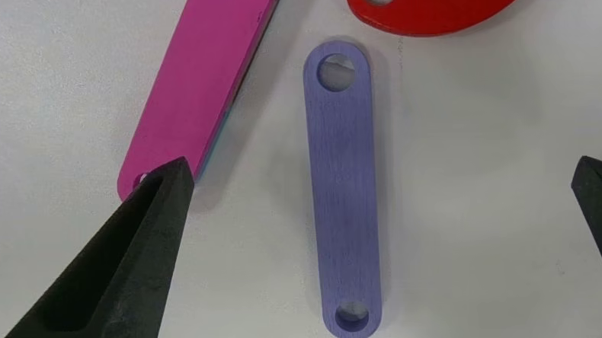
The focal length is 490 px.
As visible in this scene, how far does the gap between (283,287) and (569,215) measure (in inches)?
3.50

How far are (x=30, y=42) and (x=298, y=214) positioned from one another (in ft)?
0.30

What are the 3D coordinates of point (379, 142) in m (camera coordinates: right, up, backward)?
(0.023, 0.008, -0.142)

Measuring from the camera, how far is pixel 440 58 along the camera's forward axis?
5.33 inches

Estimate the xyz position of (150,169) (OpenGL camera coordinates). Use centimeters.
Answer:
(-4.1, 0.0, -14.1)

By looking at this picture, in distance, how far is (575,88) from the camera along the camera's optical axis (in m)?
0.13

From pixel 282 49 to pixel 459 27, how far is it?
0.160 feet

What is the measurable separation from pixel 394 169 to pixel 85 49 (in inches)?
3.77

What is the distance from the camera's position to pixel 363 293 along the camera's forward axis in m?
0.14

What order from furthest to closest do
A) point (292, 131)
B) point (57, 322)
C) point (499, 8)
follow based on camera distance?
point (292, 131) > point (499, 8) > point (57, 322)

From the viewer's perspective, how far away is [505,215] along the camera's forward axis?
5.49 inches

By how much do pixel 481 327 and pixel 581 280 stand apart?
0.109 ft

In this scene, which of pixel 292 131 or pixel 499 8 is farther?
pixel 292 131

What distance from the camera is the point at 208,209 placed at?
0.15 meters

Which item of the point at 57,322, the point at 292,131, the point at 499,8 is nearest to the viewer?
the point at 57,322

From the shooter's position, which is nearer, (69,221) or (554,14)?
(554,14)

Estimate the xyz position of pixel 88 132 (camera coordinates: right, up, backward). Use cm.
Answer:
(-6.3, 1.1, -15.4)

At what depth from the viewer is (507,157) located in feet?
0.45

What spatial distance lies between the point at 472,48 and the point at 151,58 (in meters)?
0.09

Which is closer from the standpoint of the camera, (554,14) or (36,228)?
(554,14)

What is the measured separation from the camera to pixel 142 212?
0.342ft

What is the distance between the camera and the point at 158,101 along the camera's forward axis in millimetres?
139

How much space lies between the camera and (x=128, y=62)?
0.487 ft
